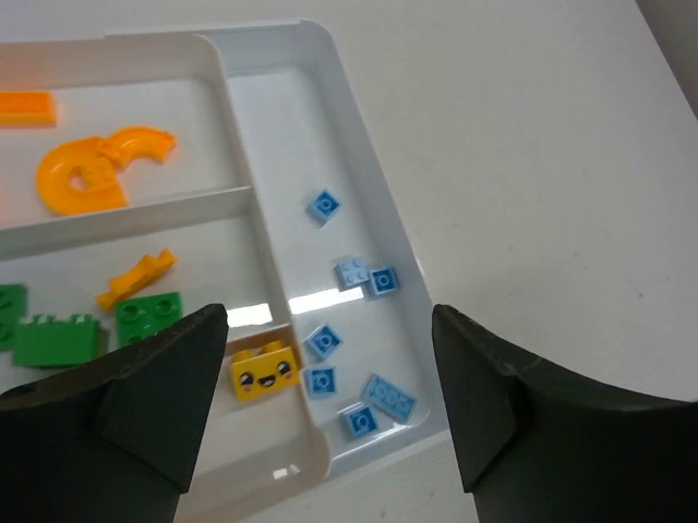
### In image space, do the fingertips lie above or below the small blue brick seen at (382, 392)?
above

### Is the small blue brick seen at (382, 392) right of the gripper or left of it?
right

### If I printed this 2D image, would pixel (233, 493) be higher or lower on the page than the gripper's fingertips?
lower

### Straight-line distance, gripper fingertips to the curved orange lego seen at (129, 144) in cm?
18.0

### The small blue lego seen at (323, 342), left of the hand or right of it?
left

